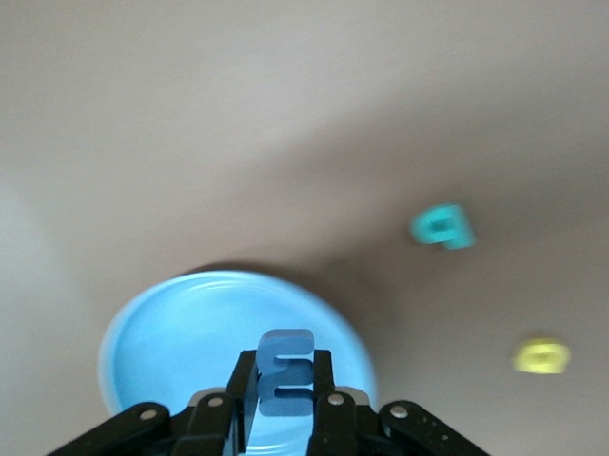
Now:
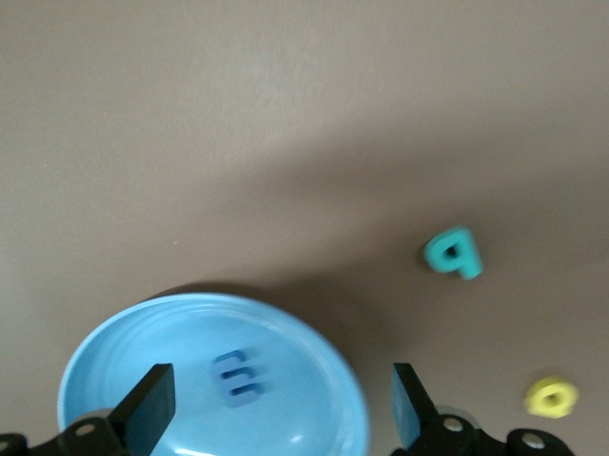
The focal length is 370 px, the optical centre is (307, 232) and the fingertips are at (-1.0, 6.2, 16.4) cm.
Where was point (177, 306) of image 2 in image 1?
[200, 283]
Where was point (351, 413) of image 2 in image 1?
[361, 375]
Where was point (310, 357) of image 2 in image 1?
[322, 326]
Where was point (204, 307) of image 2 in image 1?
[224, 283]
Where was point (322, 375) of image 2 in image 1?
[334, 342]
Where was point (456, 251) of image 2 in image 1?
[444, 225]
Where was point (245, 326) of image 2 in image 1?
[262, 299]
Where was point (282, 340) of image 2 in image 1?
[295, 311]
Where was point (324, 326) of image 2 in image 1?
[332, 296]
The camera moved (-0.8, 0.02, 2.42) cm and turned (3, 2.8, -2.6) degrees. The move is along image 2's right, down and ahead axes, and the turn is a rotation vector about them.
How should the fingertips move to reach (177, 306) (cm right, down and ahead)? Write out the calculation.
Match in image 1: (200, 283)
Lens distortion: small
With the camera's turn undone = (200, 283) rotated by (-3, -2.8, 2.6) degrees = (176, 298)
Parallax in y = 298 - 306 = -8 px, too small to triangulate
Depth ≈ 22.3 cm
Right of the camera = (x - centre x) * depth / focal length = (177 - 307) * 22.3 / 370 = -7.8 cm
Down from the camera = (y - centre y) * depth / focal length = (306 - 232) * 22.3 / 370 = 4.5 cm
Offset = (right, down, depth) - fingertips = (-7.8, 4.5, 22.3) - (-1.0, 6.2, 16.4) = (-6.8, -1.7, 5.9) cm
Between the fingers? no
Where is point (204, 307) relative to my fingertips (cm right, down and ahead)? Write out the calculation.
Match in image 1: (224, 283)
Lens distortion: small
With the camera's turn undone = (224, 283) rotated by (-3, -2.8, 2.6) degrees = (201, 299)
Parallax in y = 299 - 307 = -8 px, too small to triangulate
Depth ≈ 22.5 cm
Right of the camera = (x - centre x) * depth / focal length = (204 - 307) * 22.5 / 370 = -6.3 cm
Down from the camera = (y - centre y) * depth / focal length = (307 - 232) * 22.5 / 370 = 4.6 cm
Offset = (right, down, depth) - fingertips = (-6.3, 4.6, 22.5) - (-1.0, 6.2, 16.4) = (-5.3, -1.6, 6.1) cm
Between the fingers? no
